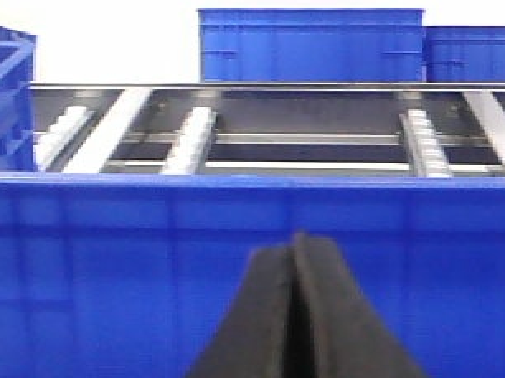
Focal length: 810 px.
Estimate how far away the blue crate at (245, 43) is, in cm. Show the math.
Physical size: about 36.2 cm
Edges: (201, 44), (421, 46)
Size in pixels = sqrt((421 - 201)^2 + (46 - 44)^2) = 220 px
Distance = focal length * physical size / size in pixels = 810 * 36.2 / 220 = 133.3 cm
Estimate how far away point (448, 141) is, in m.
1.014
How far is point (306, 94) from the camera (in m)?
1.071
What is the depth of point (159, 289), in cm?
48.0
